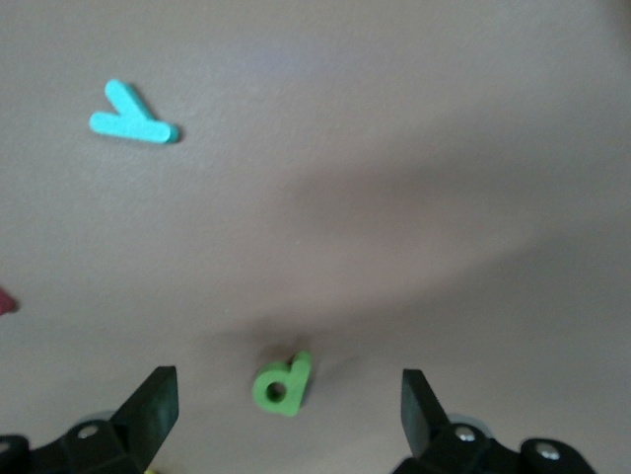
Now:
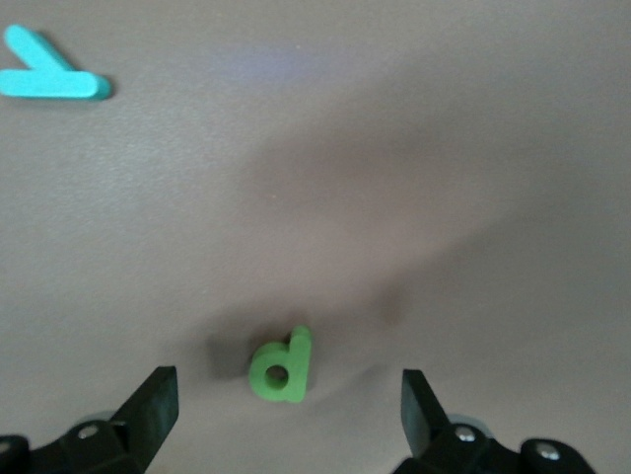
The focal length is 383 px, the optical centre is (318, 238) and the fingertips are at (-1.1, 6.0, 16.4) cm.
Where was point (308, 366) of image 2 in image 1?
[304, 387]
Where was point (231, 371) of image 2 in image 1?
[238, 381]
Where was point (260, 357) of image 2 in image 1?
[265, 374]
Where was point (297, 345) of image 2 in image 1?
[297, 368]
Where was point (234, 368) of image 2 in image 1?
[241, 378]
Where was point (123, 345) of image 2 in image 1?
[150, 344]
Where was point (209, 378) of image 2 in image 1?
[219, 384]
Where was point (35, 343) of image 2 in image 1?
[75, 331]
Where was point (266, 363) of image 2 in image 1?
[269, 379]
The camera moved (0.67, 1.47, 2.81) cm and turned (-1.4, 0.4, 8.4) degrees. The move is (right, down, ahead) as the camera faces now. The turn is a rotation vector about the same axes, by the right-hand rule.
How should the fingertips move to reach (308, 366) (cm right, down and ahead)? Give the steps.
Same point in image 1: (304, 387)
Lens distortion: small
Corrected for the turn = (304, 387) rotated by (1.4, -0.4, -8.4) degrees = (323, 377)
Shift in x = 323 − 308 = 15 px
Pixels from centre = 323 − 318 = 5 px
Depth = (focal length × move right − pixels from centre × move ahead) ÷ shift = (383 × 0.67 − 5 × 2.81) ÷ 15 = (256.61 − 14.05) ÷ 15 = 242.56 ÷ 15 = 16.2 cm
Right of the camera = (x − centre x) × depth ÷ focal length = (308 − 318) × 16.2 ÷ 383 = -0.4 cm
Down from the camera = (y − centre y) × depth ÷ focal length = (366 − 238) × 16.2 ÷ 383 = 5.4 cm
From the fingertips = (right, down, depth) − fingertips = (-0.4, 5.4, 16.2) − (-1.1, 6.0, 16.4) = (0.7, -0.6, -0.2) cm
Would closing now pinch that exact spot? yes
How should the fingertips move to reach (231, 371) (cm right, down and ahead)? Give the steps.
Same point in image 1: (238, 381)
Lens distortion: small
Corrected for the turn = (238, 381) rotated by (1.4, -0.4, -8.4) degrees = (257, 381)
Shift in x = 257 − 231 = 26 px
Pixels from centre = 257 − 318 = -61 px
Depth = (focal length × move right − pixels from centre × move ahead) ÷ shift = (383 × 0.67 − (-61) × 2.81) ÷ 26 = (256.61 − (-171.41)) ÷ 26 = 428.02 ÷ 26 = 16.5 cm
Right of the camera = (x − centre x) × depth ÷ focal length = (231 − 318) × 16.5 ÷ 383 = -3.7 cm
Down from the camera = (y − centre y) × depth ÷ focal length = (371 − 238) × 16.5 ÷ 383 = 5.7 cm
From the fingertips = (right, down, depth) − fingertips = (-3.7, 5.7, 16.5) − (-1.1, 6.0, 16.4) = (-2.6, -0.3, 0.1) cm
Would closing now pinch that exact spot? maybe
